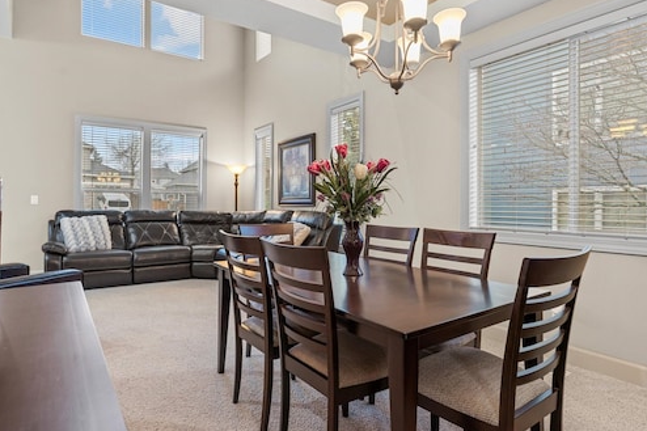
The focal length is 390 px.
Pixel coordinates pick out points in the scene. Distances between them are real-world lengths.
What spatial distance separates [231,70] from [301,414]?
652 centimetres

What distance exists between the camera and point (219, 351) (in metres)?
2.53

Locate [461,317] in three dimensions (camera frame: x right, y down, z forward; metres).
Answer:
(0.47, 0.35, 1.34)

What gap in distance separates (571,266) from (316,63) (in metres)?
4.71

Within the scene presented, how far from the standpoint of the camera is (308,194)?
5510 mm

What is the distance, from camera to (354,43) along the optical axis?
2.02 meters

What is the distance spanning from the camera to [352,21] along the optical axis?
2008 mm

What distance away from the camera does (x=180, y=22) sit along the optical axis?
662 cm

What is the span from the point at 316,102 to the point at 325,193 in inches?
145

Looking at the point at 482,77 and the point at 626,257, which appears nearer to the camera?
the point at 626,257

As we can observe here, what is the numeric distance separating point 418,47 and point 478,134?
131 cm

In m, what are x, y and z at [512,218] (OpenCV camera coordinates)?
(1.52, 0.02, 3.16)

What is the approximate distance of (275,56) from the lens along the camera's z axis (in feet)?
20.6

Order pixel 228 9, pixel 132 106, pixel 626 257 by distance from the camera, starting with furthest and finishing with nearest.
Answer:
1. pixel 132 106
2. pixel 228 9
3. pixel 626 257

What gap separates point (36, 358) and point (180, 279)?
4843mm

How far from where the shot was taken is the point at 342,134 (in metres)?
4.90

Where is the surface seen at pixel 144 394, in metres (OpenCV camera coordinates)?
(-1.03, 1.03, 2.21)

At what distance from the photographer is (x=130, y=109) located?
6.15m

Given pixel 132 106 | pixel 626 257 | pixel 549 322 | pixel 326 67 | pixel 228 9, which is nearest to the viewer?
pixel 549 322

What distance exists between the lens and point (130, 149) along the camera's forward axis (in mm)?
6220

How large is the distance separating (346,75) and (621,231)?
3330mm

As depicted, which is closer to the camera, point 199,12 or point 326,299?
point 326,299

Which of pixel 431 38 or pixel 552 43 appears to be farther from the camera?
pixel 431 38
